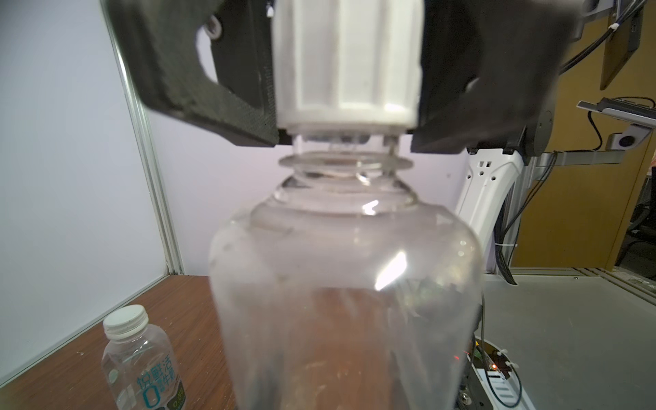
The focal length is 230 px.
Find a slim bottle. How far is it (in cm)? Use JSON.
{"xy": [140, 365], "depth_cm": 28.2}
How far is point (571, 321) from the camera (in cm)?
45.9
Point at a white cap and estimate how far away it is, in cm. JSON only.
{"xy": [126, 320], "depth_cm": 27.4}
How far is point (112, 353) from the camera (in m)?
0.279
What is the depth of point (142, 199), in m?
0.627
